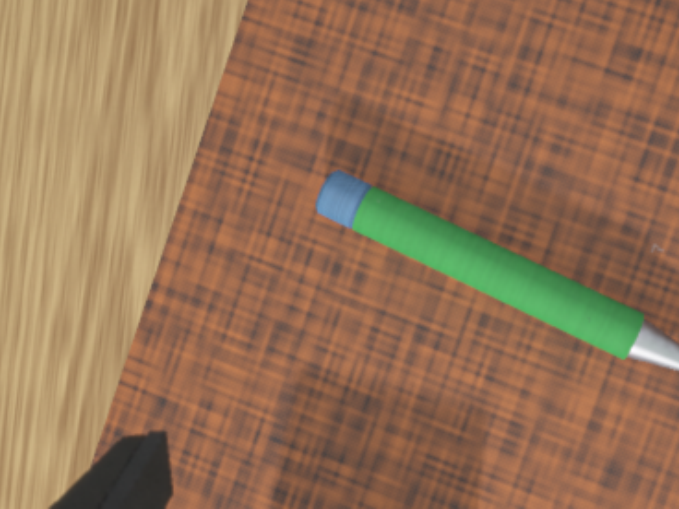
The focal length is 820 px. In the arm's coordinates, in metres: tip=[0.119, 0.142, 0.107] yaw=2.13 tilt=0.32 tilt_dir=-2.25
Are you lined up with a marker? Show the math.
Marker: at (502, 273)
Going straight down, the gripper lands at: (513, 310)
Offset right in the image ≈ -0.003 m
Offset up in the image ≈ 0.011 m
Image right, in the arm's axes = (cos(yaw), sin(yaw)) = (cos(2.13), sin(2.13)) = (-0.531, 0.848)
Image up, in the arm's axes = (-sin(yaw), cos(yaw)) = (-0.848, -0.531)
Move = offset right × image right + offset up × image up = -0.003 × (-0.531, 0.848) + 0.011 × (-0.848, -0.531) = (-0.008, -0.008) m
Target = tip + move = (0.119, 0.142) + (-0.008, -0.008) = (0.111, 0.134) m
Length of the move = √((-0.008)² + (-0.008)²) = 0.011 m
Lined up (within 0.02 m)? 0.011 < 0.02, so yes
